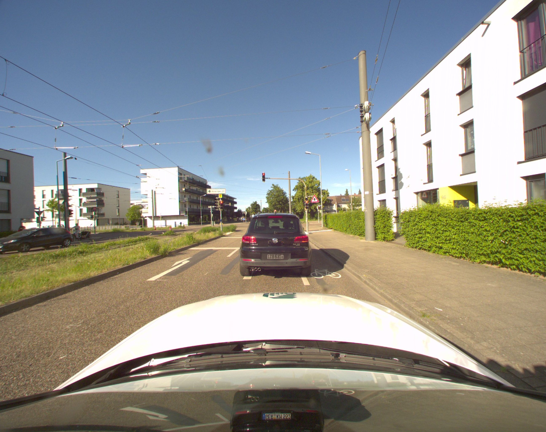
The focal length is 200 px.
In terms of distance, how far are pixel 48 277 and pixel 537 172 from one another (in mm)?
14999

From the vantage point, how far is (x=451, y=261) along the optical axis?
563cm

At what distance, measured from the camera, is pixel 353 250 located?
8056 mm

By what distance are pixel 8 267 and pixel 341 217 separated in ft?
56.7

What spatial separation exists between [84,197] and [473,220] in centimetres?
8114

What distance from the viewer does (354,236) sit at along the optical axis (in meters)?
12.8

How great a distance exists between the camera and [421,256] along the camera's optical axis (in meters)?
6.36

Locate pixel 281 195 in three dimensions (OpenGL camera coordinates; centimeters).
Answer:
(146, 644, -6920)

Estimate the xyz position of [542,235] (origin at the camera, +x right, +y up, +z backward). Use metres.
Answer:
(5.26, -0.41, -4.04)

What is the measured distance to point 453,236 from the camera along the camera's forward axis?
20.3ft

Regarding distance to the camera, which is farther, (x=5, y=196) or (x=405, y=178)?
(x=5, y=196)

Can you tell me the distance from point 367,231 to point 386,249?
3.02m

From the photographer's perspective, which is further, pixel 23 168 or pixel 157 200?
pixel 157 200

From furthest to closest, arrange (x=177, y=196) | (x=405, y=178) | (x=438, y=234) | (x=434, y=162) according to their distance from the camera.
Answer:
(x=177, y=196)
(x=405, y=178)
(x=434, y=162)
(x=438, y=234)

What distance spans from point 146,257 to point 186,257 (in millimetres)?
1338

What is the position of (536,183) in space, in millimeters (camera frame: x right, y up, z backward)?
(8994, 1060, -7075)

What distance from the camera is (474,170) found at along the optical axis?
9003 millimetres

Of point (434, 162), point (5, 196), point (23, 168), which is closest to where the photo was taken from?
point (434, 162)

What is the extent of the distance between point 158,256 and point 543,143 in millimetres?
13987

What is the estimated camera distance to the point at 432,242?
6.87m

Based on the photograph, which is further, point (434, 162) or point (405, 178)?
point (405, 178)

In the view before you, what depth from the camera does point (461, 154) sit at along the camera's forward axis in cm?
960

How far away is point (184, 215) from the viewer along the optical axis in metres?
56.4
